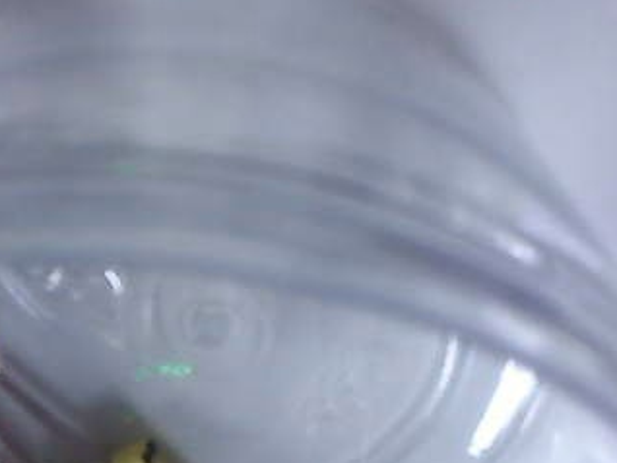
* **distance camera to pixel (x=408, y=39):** 10.9 cm
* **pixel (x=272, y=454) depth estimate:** 13.5 cm
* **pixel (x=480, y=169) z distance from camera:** 12.1 cm
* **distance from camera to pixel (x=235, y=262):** 12.2 cm
